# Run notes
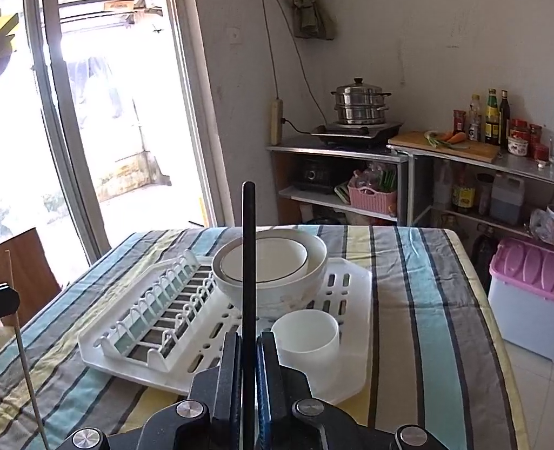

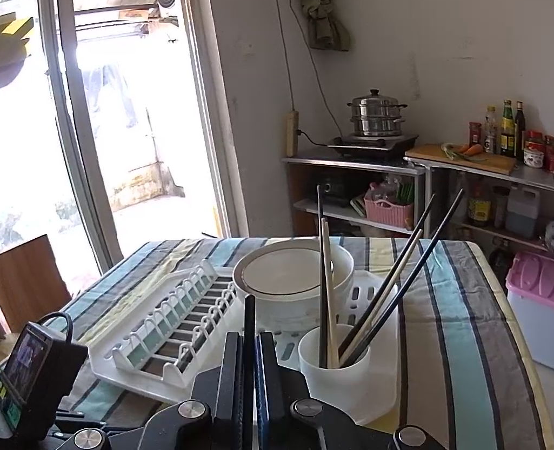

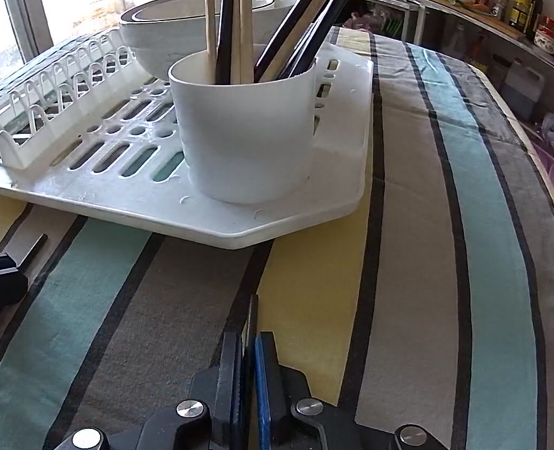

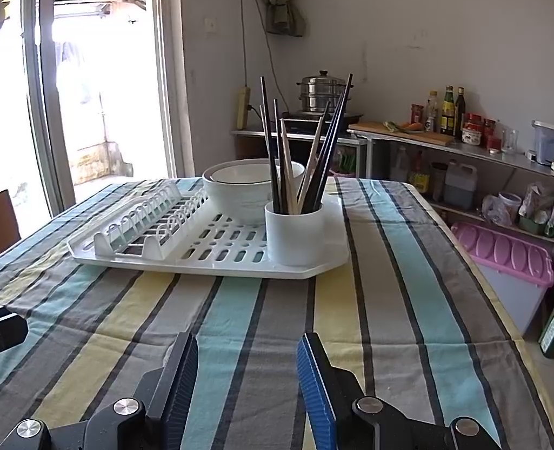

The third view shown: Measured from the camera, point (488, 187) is 20.5 cm away.
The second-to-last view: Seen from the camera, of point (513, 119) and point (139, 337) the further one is point (513, 119).
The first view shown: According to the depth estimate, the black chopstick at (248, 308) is 11.7 cm from the camera.
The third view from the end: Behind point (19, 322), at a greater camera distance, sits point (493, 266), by 45.0 cm.
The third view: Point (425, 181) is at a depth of 20.2 cm.
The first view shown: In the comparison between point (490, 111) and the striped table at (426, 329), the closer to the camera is the striped table at (426, 329).
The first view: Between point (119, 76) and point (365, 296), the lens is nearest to point (365, 296).
